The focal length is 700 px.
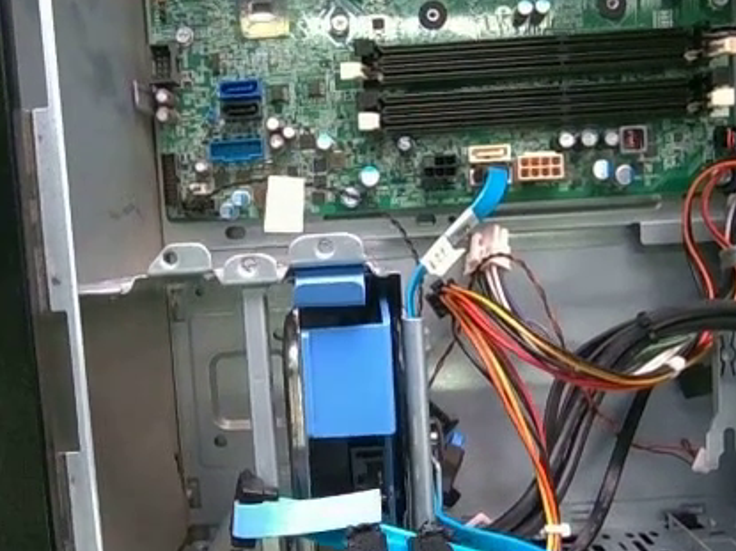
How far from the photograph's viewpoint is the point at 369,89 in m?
0.301

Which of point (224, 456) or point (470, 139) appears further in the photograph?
point (224, 456)

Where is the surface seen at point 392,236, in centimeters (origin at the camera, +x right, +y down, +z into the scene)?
(1.1, -1.7, 31.3)

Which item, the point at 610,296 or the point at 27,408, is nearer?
the point at 27,408

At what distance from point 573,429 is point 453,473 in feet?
0.207

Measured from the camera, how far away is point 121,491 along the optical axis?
0.233 metres

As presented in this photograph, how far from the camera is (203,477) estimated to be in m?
0.326

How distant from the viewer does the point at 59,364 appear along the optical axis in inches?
6.19

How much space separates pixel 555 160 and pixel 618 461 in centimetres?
13.9

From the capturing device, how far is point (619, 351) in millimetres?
269

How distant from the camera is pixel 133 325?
0.884ft

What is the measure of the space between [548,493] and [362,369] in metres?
0.122

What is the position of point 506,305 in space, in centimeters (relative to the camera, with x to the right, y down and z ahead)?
(5.7, 1.3, 29.4)

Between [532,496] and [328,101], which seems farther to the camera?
[328,101]

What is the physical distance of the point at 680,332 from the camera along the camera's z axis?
26.3cm

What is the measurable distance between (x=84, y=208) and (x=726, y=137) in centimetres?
25.5

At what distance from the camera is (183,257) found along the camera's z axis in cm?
16.5

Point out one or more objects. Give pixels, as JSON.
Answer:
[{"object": "thin blue cable", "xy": [463, 220]}]
